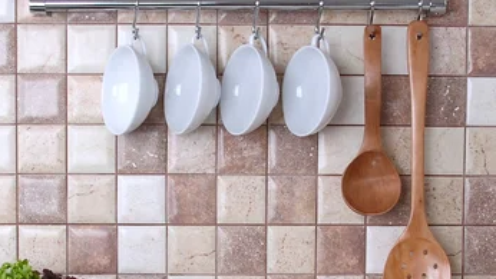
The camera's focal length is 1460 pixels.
Question: Estimate the camera's range to the stainless steel hanging rail.
Options: 1.07 m | 1.55 m
Answer: 1.55 m

Question: how far away is the spoon handle @ <417, 113> from the camera in this shot
Options: 2.44 m | 1.56 m
Answer: 1.56 m

Question: Work out how far the white mug @ <248, 87> is from the camera's viewpoint.
Options: 0.39 m | 0.77 m | 1.55 m | 3.09 m
Answer: 1.55 m

Question: Along the viewing direction, how far away is the wooden spoon @ <416, 242>?
Options: 0.54 m | 0.92 m | 1.58 m | 2.71 m
Answer: 1.58 m

Question: Kindly provide the distance between the wooden spoon @ <416, 242> and the spoon handle @ <417, 113>.
Options: 0.05 m | 0.14 m | 0.08 m
Answer: 0.14 m

Question: Depth of the spot at pixel <300, 205> from the viewer?
Options: 1.06 m | 0.70 m | 2.40 m | 1.59 m
Answer: 1.59 m

Question: How far does the camera sit from the spot at pixel <281, 122>?
Options: 3.15 m | 6.28 m | 1.58 m
Answer: 1.58 m

